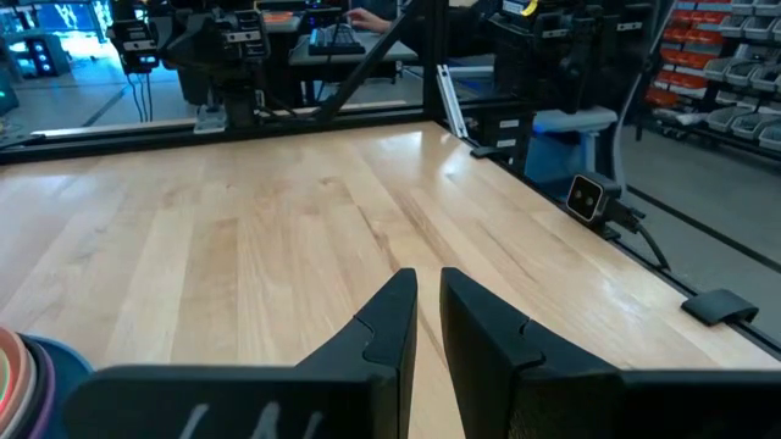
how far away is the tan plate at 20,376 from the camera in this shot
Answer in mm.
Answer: around 222 mm
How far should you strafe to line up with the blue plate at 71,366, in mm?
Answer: left: 219 mm
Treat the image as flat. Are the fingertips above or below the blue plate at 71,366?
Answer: above
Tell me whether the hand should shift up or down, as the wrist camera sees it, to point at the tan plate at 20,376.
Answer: down
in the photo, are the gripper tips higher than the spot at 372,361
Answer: yes
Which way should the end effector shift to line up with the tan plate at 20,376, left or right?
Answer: left
